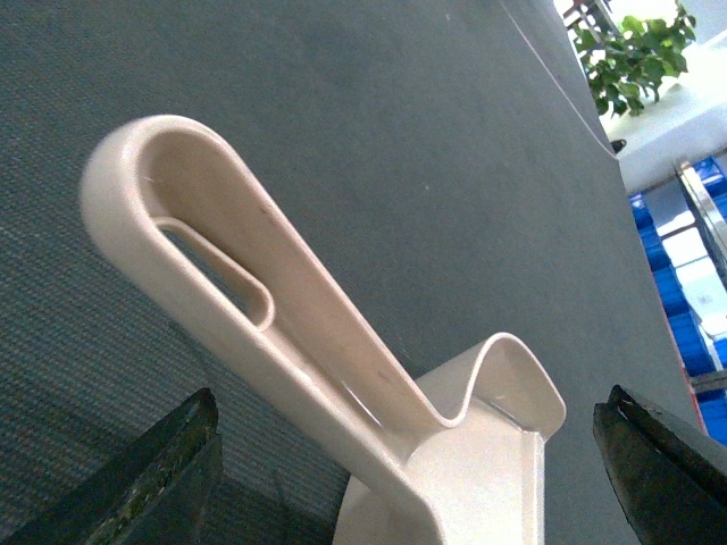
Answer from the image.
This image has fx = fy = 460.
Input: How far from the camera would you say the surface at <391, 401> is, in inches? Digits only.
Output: 4.3
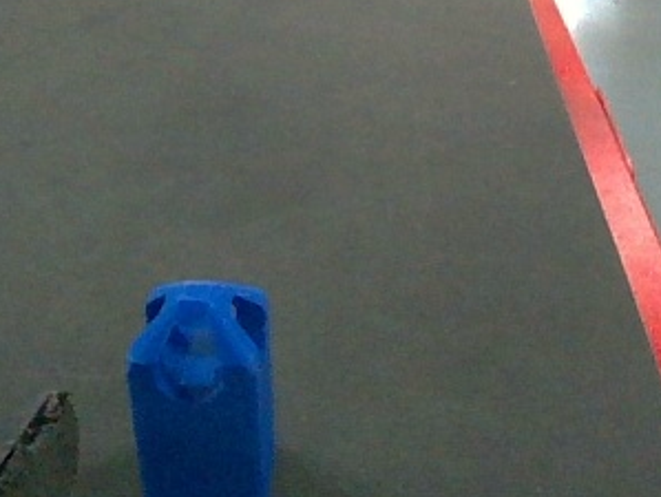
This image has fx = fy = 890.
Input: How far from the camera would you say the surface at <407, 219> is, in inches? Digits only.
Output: 20.9
